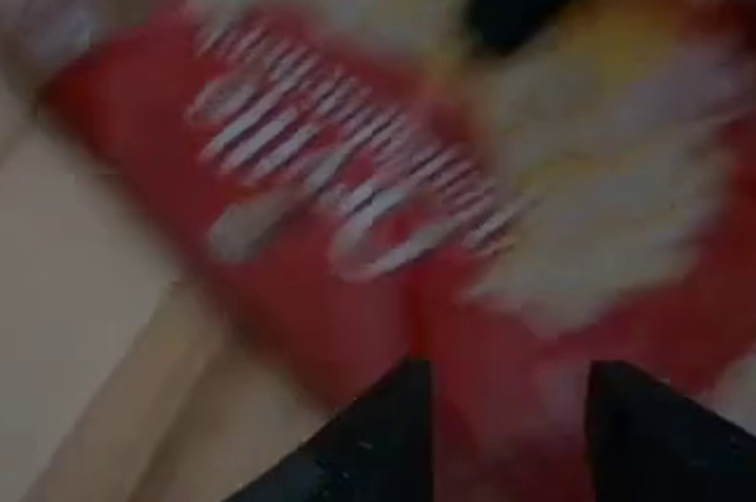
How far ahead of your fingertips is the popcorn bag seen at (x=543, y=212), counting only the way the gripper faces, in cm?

about 3 centimeters

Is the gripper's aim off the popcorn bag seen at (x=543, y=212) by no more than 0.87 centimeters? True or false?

false

